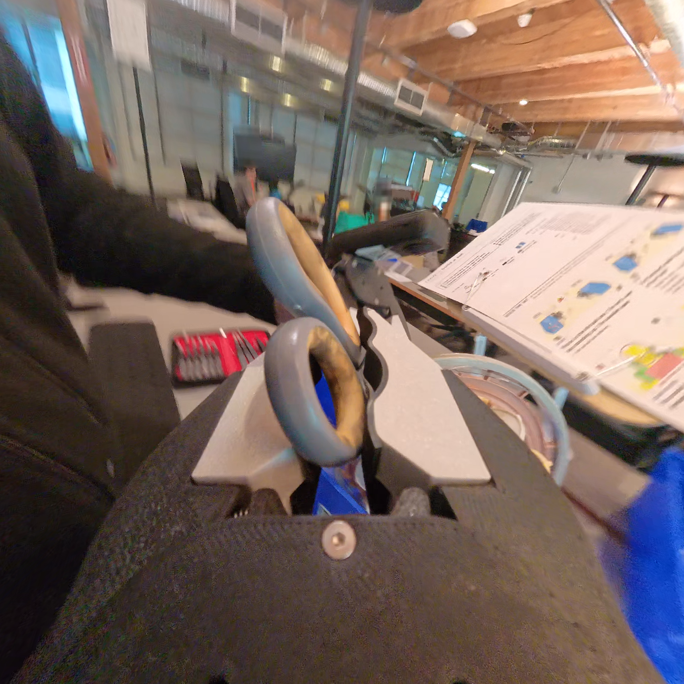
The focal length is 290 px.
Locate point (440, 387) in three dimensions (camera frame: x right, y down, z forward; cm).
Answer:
(3.0, 1.4, 8.8)

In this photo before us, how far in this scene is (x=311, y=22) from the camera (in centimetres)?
406.1

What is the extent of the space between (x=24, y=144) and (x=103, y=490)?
26.1cm

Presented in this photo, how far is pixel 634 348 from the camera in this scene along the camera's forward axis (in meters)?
0.331

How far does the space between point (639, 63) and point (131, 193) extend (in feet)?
19.606

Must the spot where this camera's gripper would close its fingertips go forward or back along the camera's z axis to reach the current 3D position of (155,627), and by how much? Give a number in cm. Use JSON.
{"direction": "back", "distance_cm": 11.2}

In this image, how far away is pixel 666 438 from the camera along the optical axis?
1077 mm

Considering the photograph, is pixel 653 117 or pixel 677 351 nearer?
pixel 677 351

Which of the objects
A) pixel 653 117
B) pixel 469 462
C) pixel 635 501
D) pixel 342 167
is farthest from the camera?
pixel 653 117

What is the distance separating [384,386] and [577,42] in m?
5.563

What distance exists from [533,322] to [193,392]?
1.678ft

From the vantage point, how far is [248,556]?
0.047 metres

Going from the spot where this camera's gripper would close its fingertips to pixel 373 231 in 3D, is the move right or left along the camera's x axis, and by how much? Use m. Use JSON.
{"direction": "right", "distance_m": 0.028}

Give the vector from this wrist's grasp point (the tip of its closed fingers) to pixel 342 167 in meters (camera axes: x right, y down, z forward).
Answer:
(0.003, -0.727, 1.068)

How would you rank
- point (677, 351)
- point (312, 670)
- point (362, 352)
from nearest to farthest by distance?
point (312, 670)
point (362, 352)
point (677, 351)

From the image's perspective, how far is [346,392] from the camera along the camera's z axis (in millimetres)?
87

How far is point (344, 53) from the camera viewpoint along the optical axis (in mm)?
4734

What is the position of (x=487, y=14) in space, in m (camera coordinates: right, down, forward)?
(1.551, -3.487, 3.058)

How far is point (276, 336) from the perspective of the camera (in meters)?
0.070

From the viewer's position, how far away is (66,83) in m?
4.073

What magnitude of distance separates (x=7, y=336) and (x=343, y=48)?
21.646 ft

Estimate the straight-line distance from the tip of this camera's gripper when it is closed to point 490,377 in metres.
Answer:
0.168

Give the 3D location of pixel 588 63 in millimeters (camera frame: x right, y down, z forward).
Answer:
(3452, -3906, 4021)

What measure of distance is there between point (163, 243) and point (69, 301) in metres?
0.494

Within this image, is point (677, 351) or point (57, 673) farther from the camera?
point (677, 351)

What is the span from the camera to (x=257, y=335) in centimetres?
61.3

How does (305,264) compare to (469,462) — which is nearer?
(469,462)
